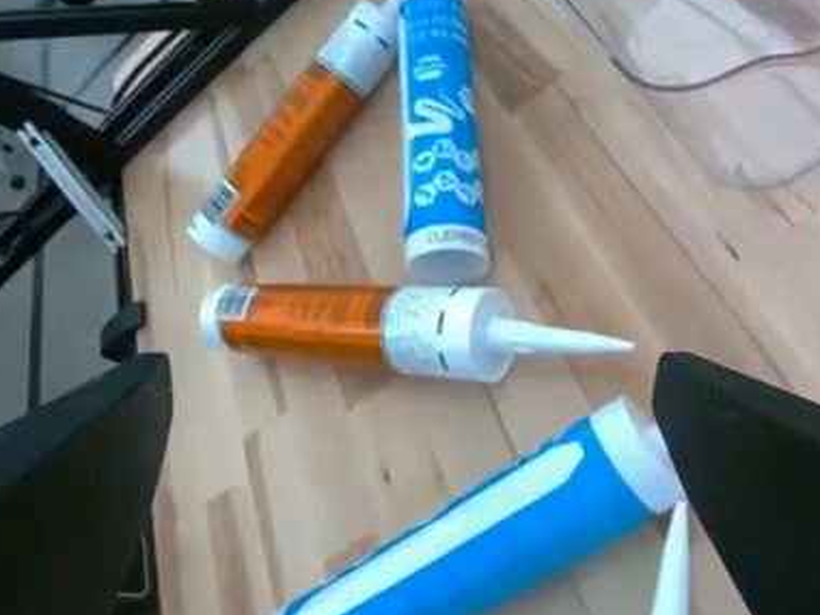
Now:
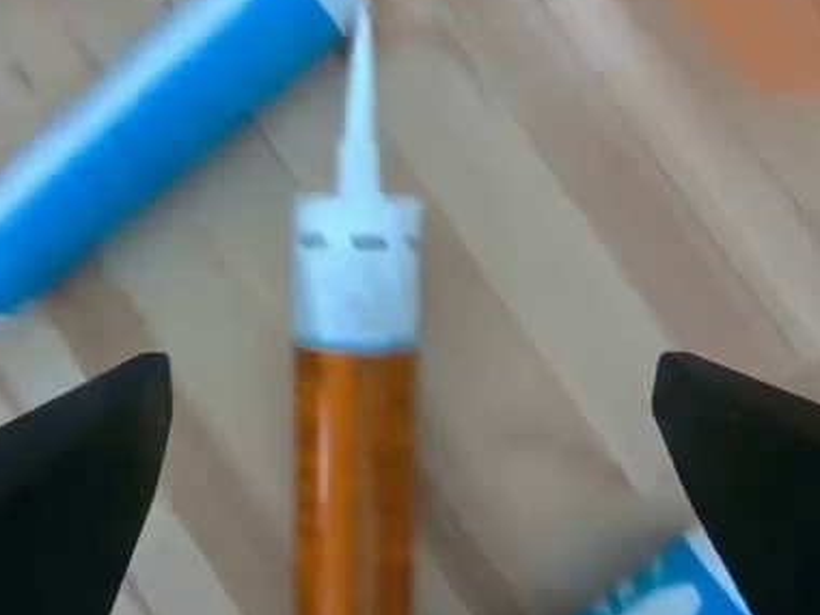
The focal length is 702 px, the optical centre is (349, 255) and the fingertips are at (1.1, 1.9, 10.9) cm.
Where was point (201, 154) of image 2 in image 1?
[511, 594]
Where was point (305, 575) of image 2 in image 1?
out of view
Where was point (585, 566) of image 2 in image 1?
out of view
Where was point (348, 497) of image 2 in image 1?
out of view
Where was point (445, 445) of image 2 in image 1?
out of view
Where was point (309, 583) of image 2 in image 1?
out of view
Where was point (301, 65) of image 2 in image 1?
[615, 538]
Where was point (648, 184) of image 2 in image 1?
out of view
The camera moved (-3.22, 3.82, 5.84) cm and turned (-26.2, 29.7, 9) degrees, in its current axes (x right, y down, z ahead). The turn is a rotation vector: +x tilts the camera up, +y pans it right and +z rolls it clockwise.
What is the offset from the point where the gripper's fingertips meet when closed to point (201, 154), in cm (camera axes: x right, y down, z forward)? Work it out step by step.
Same point in image 1: (511, 594)
Lens distortion: small
Without the rotation = (511, 594) rotated by (26.2, -29.7, -9) degrees = (158, 248)
Parallax in y = 248 − 154 = 94 px
Pixels from centre = 248 − 255 = -7 px
Depth = (focal length × move down − pixels from centre × move ahead) / parallax = (702 × 3.82 − (-7) × 5.84) / 94 = (2681.64 − (-40.88)) / 94 = 2722.52 / 94 = 29.0 cm
Right of the camera = (x − centre x) × depth / focal length = (201 − 349) × 29.0 / 702 = -6.1 cm
Down from the camera = (y − centre y) × depth / focal length = (154 − 255) × 29.0 / 702 = -4.2 cm
From the fingertips = (right, down, depth) − fingertips = (-6.1, -4.2, 29.0) − (1.1, 1.9, 10.9) = (-7.2, -6.1, 18.1) cm
Would closing now pinch that exact spot? no
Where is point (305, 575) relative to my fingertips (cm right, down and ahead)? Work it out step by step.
Same point in image 1: out of view, so can't triangulate
Depth by eye ≈ 26.7 cm
Right of the camera = (x − centre x) × depth / focal length = (305 − 349) × 26.7 / 702 = -1.7 cm
Down from the camera = (y − centre y) × depth / focal length = (575 − 255) × 26.7 / 702 = 12.2 cm
From the fingertips = (right, down, depth) − fingertips = (-1.7, 12.2, 26.7) − (1.1, 1.9, 10.9) = (-2.8, 10.3, 15.8) cm
Would closing now pinch that exact spot? no
